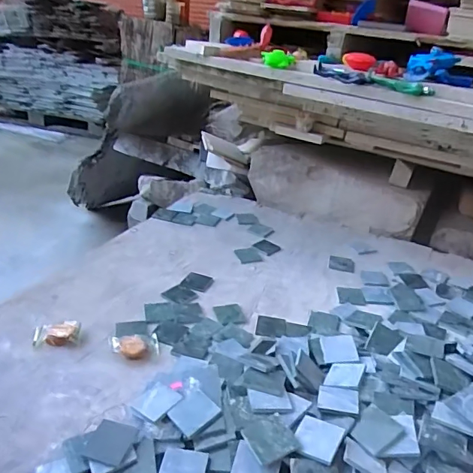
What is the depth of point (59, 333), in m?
0.717
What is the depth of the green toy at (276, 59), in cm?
99.7
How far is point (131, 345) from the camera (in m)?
0.708
